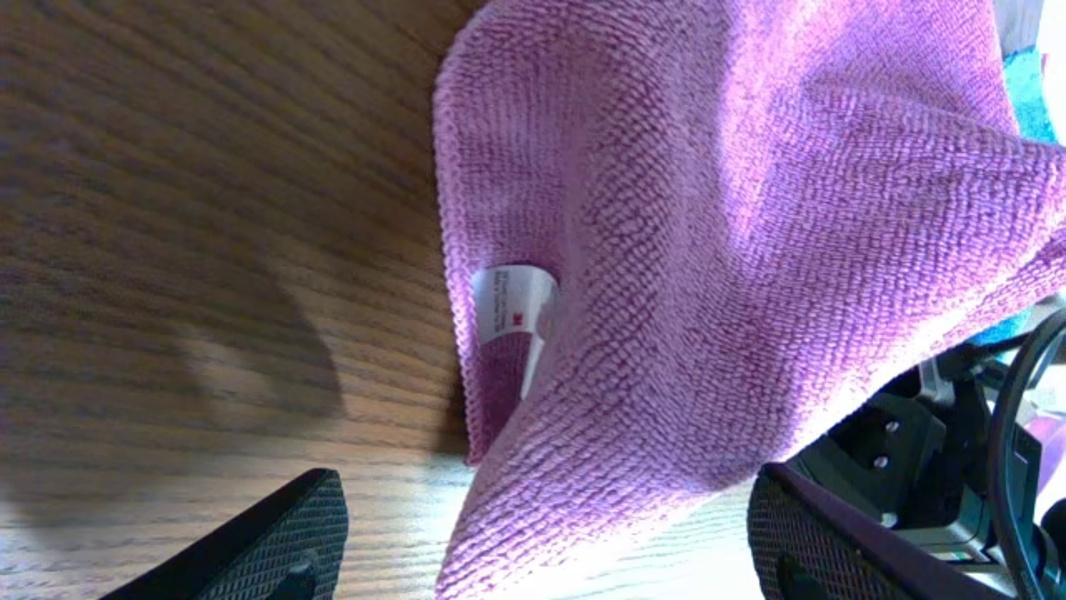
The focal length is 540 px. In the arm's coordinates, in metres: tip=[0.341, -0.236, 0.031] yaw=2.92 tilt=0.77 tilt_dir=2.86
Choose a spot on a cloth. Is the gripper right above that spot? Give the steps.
Cloth: at (763, 177)
Where the gripper would land: (532, 492)
Offset right in the image ≈ 0.070 m
Offset up in the image ≈ 0.043 m
Image right, in the arm's axes = (cos(yaw), sin(yaw)) = (cos(2.92), sin(2.92)) = (-0.976, 0.220)
Image up, in the arm's axes = (-sin(yaw), cos(yaw)) = (-0.220, -0.976)
Move = offset right × image right + offset up × image up = 0.070 × (-0.976, 0.220) + 0.043 × (-0.220, -0.976) = (-0.078, -0.027) m
Goal = tip + move = (0.341, -0.236) + (-0.078, -0.027) = (0.263, -0.263) m
Distance to move = √((-0.078)² + (-0.027)²) = 0.083 m
Lined up (within 0.02 m)? 0.083 ≥ 0.02, so no
